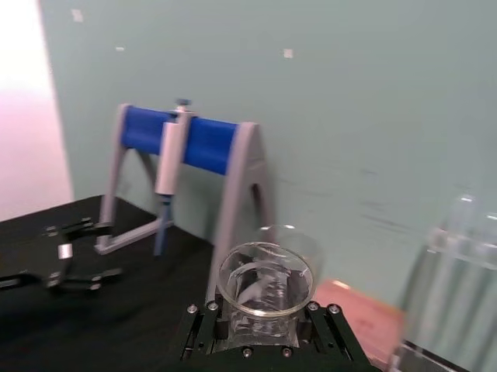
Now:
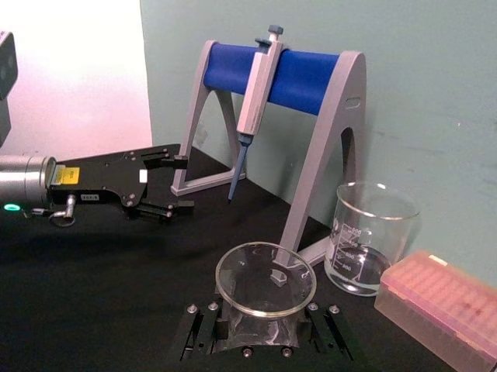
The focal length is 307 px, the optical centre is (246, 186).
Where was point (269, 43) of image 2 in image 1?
[177, 114]
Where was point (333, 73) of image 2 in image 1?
[236, 140]
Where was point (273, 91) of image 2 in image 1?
[188, 153]
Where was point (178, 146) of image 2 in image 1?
[101, 198]
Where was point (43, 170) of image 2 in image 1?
out of view
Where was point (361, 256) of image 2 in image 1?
[279, 293]
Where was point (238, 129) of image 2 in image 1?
[157, 191]
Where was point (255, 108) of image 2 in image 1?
[171, 170]
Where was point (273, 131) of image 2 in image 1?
[194, 180]
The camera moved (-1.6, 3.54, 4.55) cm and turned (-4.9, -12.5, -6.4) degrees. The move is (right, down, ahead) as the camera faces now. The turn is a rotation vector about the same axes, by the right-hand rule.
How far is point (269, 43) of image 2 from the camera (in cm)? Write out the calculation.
Same point in image 1: (177, 114)
Lens distortion: small
Corrected for the turn = (177, 114) rotated by (4.9, 12.5, 6.4) degrees = (254, 84)
Shift in y = 84 − 43 = 41 px
Pixels from centre = 84 − 186 = -102 px
Depth = (focal length × move down − pixels from centre × move ahead) ÷ shift = (307 × 3.54 − (-102) × 4.55) ÷ 41 = (1086.78 − (-464.1)) ÷ 41 = 1550.88 ÷ 41 = 37.8 cm
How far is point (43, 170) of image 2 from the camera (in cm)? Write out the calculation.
Same point in image 1: out of view, so can't triangulate
Estimated depth ≈ 30.7 cm
